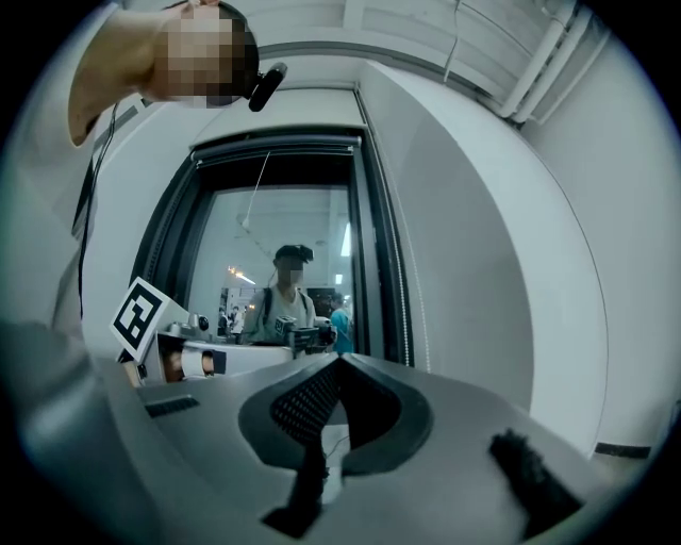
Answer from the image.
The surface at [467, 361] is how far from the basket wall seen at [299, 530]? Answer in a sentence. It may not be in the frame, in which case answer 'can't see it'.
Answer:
can't see it
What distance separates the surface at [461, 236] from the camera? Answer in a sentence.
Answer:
From where the picture was taken, the surface at [461, 236] is about 6.8 inches away.
